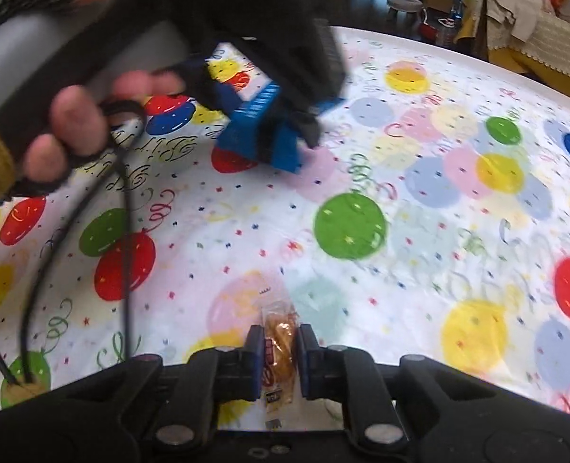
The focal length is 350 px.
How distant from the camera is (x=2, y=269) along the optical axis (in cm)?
21.0

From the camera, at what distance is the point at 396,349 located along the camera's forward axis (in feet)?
0.551

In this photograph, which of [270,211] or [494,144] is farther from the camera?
[494,144]

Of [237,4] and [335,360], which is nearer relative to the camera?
[335,360]

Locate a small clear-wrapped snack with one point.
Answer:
(282, 345)

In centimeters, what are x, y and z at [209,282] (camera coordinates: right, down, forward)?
(-4.3, 2.9, 19.7)

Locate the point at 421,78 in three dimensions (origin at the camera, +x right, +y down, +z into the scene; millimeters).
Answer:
(141, -160, 325)

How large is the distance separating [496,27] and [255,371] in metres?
1.856

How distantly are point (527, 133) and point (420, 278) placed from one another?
0.698ft

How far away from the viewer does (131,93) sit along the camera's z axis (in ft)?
0.400

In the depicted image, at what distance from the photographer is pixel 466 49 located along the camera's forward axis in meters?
1.660

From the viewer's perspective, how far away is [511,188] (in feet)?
0.754

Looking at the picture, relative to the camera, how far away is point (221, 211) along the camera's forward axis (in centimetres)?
22.9

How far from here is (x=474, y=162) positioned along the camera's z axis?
248 millimetres

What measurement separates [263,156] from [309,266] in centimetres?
7.9

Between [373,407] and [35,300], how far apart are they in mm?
228

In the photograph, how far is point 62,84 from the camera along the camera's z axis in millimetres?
95

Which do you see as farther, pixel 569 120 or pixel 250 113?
pixel 569 120
